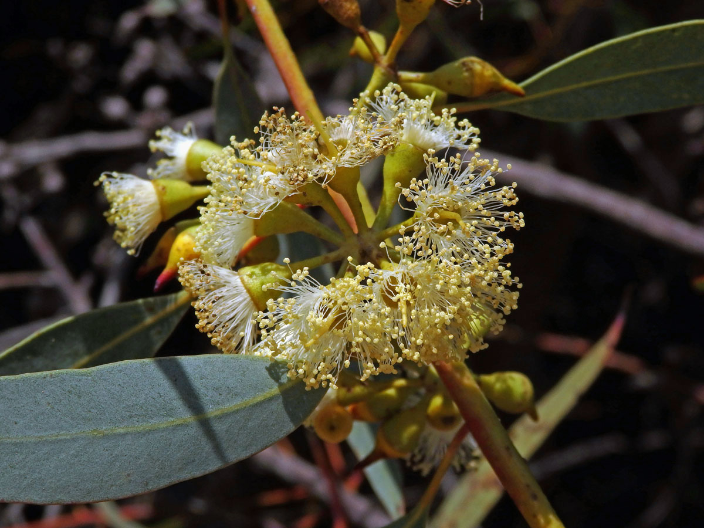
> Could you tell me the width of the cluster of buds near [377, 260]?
0.057 m
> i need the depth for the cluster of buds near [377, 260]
0.133 m
